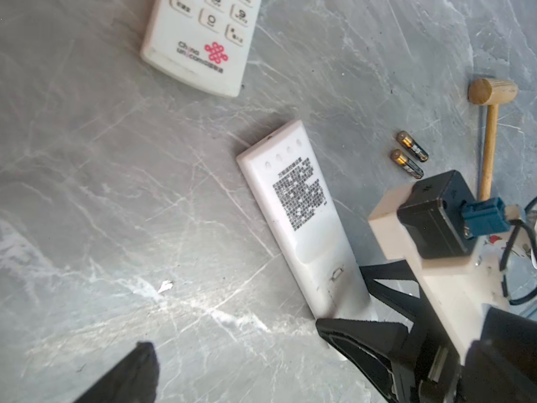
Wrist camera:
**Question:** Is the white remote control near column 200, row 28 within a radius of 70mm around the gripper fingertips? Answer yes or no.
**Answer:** no

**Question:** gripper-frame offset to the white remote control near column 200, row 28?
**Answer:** Move the gripper 54mm left, 80mm up and 111mm forward.

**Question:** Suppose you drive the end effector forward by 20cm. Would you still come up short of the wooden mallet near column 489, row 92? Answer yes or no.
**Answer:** yes

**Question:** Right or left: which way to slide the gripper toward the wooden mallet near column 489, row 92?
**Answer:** Easy: right.

